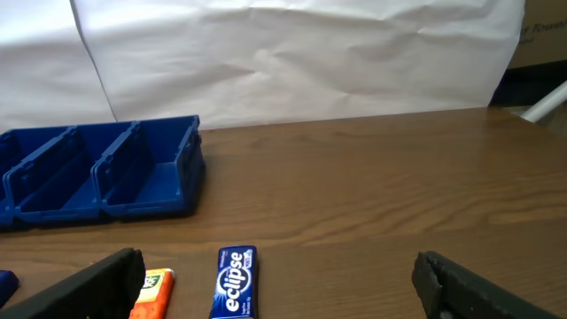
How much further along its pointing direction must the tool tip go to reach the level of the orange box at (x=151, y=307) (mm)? Around 85mm to go.
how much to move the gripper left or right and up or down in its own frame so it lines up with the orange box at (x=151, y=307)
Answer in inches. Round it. You'd move 5in left and 6in down.
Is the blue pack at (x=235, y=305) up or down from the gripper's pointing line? It's down in the gripper's frame.
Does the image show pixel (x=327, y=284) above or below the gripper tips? Pixel (x=327, y=284) appears below the gripper tips in the image.
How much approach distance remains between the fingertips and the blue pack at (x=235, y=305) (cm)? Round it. About 8cm.
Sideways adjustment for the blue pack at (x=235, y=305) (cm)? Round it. I'd say 4cm left.
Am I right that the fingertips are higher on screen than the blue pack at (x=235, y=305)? Yes.
